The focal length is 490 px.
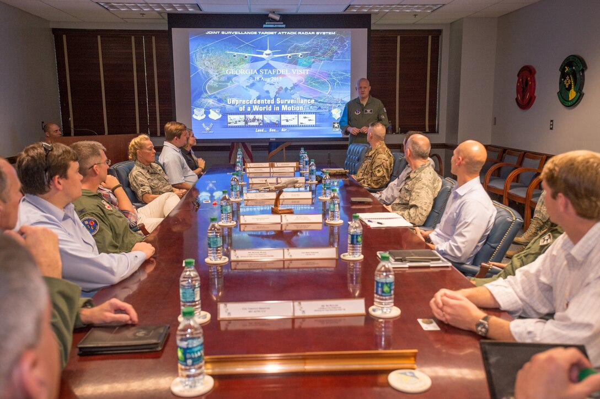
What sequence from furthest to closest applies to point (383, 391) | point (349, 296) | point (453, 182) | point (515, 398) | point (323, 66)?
1. point (323, 66)
2. point (453, 182)
3. point (349, 296)
4. point (383, 391)
5. point (515, 398)

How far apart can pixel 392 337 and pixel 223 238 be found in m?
1.32

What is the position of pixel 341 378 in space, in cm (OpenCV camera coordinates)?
(10, 44, 121)

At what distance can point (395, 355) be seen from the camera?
125cm

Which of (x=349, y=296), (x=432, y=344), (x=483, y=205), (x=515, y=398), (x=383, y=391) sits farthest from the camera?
(x=483, y=205)

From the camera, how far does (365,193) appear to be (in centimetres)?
399

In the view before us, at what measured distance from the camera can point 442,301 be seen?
1537mm

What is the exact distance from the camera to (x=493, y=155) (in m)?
7.80

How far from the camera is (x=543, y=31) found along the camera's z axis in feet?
21.4

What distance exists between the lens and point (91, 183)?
2.91 metres

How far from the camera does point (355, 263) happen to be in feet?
6.85

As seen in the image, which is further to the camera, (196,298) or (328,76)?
(328,76)

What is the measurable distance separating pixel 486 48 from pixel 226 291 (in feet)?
25.0

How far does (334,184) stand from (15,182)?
3239mm

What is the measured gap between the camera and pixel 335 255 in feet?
6.97

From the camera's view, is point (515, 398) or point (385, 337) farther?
point (385, 337)

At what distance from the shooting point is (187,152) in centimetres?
639

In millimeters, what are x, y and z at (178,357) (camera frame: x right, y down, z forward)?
(-302, 393, 1228)

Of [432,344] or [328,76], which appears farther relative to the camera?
[328,76]

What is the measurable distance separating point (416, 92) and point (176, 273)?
24.7 ft

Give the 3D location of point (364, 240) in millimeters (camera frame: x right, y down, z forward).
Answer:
(327, 204, 2490)

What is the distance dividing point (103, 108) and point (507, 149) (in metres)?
6.57

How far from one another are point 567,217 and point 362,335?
75cm
